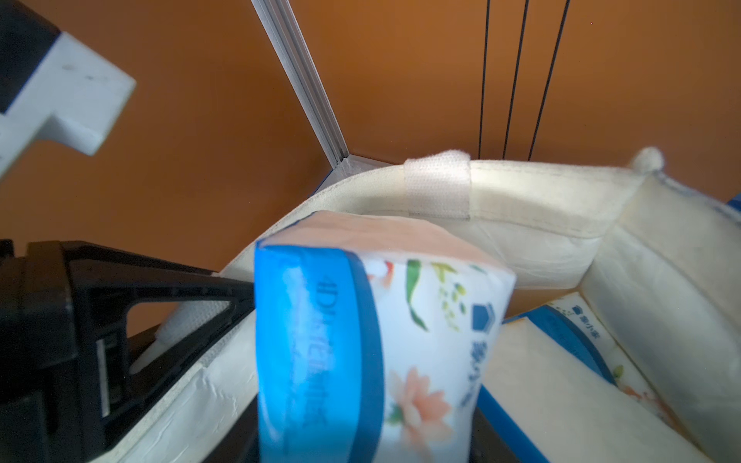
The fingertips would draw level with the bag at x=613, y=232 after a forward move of 1.6 in.
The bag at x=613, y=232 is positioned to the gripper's right.
